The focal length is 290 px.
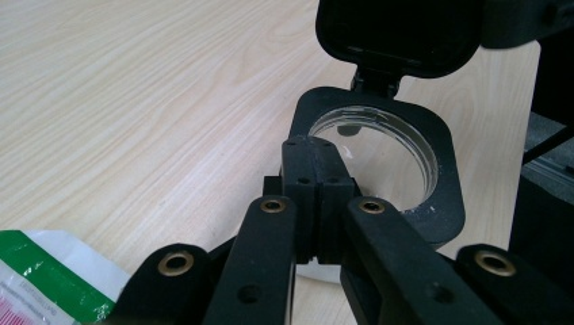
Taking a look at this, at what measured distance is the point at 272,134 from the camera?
0.775 feet

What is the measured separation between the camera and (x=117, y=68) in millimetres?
265

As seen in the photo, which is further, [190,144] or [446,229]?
[190,144]

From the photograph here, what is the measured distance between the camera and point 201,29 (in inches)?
12.32

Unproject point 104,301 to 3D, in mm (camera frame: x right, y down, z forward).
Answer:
(-71, 54, 114)

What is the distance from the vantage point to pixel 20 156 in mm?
204

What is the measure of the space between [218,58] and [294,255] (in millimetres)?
259

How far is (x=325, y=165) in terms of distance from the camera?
9.2cm

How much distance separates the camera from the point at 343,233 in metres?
0.081

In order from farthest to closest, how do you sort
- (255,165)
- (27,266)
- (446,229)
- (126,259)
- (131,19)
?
(131,19) → (255,165) → (126,259) → (27,266) → (446,229)

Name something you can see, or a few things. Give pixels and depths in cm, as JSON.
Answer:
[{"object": "black hinged lid", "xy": [398, 26], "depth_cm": 13.1}]

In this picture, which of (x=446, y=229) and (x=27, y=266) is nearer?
(x=446, y=229)

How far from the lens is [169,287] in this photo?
54 millimetres

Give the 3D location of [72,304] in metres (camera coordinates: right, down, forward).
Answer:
(-0.084, 0.055, 0.114)

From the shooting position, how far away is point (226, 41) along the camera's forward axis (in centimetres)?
30.4

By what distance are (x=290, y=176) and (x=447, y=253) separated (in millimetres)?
157

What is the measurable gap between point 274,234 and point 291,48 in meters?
0.277

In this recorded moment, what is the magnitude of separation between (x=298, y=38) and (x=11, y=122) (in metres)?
0.263
